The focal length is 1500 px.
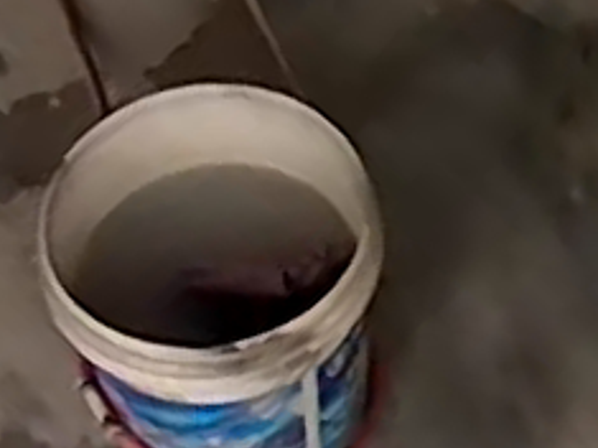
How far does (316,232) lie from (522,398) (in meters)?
0.347

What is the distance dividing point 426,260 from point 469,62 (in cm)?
35.6

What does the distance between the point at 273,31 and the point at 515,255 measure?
0.462m

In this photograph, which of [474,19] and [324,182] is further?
[474,19]

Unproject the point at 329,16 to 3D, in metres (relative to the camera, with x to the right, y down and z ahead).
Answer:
(0.040, -0.269, 1.969)

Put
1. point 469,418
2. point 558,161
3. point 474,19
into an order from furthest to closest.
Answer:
point 474,19 → point 558,161 → point 469,418

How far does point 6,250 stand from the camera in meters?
1.825

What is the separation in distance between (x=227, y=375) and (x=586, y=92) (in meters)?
0.779

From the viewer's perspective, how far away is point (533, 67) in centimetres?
190.4

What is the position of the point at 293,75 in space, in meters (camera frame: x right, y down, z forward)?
(-0.006, -0.187, 1.901)

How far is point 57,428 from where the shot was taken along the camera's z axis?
61.87 inches

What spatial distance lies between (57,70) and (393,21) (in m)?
0.437

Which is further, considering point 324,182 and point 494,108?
point 494,108

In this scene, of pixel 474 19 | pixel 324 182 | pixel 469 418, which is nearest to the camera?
pixel 324 182

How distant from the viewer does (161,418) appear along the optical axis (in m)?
1.378

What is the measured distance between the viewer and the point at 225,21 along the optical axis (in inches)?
77.25

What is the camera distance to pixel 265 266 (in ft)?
4.645

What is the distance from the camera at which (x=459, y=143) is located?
1815mm

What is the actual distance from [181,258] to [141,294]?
0.055 meters

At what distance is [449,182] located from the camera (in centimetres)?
176.6

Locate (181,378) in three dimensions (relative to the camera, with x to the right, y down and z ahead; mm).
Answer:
(-102, 134, 1305)

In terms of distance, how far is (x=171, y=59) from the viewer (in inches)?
77.34

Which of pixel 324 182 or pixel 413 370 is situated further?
pixel 413 370
